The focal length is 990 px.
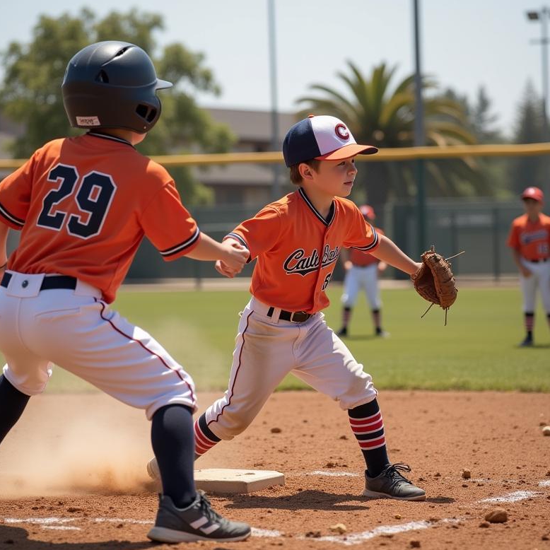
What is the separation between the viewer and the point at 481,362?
385 inches

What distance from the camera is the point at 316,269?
178 inches

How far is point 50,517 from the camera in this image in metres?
4.12

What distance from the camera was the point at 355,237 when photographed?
4.77 meters

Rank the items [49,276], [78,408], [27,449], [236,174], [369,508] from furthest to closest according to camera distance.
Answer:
[236,174]
[78,408]
[27,449]
[369,508]
[49,276]

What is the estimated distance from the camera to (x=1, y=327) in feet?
11.9

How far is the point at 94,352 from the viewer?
353cm

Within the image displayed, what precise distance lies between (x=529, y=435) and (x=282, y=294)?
2316mm

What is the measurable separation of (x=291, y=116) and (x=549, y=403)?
185 feet

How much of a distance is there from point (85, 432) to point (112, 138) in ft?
10.1

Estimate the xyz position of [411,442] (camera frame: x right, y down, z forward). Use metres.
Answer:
(0.82, 1.00, 5.90)

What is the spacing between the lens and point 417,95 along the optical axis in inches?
943

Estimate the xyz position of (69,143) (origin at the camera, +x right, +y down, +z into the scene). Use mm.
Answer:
(-775, -495, 3722)

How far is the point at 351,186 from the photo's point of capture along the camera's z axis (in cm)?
452

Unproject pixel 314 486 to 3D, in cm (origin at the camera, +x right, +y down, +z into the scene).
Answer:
(19, 103, 476)

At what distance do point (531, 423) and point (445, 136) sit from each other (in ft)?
106

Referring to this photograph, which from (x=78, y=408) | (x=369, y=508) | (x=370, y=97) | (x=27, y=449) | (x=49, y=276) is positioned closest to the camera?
(x=49, y=276)

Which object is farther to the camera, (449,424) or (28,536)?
(449,424)

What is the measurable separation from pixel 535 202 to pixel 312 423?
584 centimetres

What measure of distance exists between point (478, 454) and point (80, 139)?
9.67 ft

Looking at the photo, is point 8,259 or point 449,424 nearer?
point 8,259

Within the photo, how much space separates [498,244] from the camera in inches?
1047

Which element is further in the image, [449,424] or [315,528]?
[449,424]
